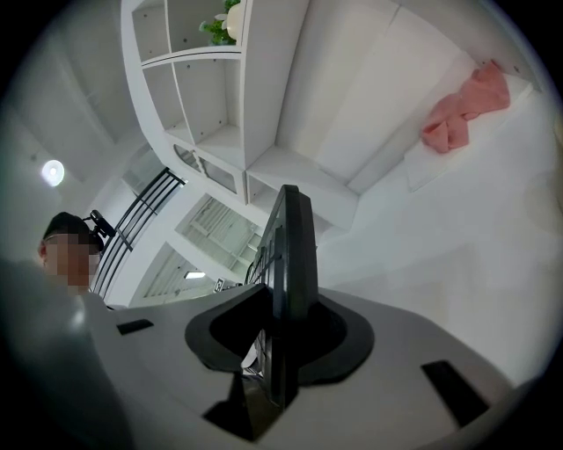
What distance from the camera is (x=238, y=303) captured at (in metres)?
0.074

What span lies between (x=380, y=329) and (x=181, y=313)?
0.351 ft

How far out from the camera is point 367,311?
62 mm

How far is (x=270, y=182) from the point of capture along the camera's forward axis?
15.90 inches

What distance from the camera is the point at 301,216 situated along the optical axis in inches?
3.94

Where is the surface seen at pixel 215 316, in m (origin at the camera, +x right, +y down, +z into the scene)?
(-0.036, 0.049, 0.058)

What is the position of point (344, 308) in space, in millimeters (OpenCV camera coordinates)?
(36, 50, 67)

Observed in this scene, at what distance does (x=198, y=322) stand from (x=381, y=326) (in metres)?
0.092

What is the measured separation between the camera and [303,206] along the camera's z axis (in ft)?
0.340

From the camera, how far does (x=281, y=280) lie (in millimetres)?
87

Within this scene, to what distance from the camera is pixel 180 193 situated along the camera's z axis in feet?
4.374

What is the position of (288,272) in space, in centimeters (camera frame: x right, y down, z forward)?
(0.4, 3.2, 8.4)

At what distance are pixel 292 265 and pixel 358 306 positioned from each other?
1.97 inches

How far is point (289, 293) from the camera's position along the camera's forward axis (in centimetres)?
7.8

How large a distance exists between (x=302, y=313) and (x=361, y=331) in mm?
36

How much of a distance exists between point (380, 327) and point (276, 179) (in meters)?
0.410

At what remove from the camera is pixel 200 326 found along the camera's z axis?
4.9cm
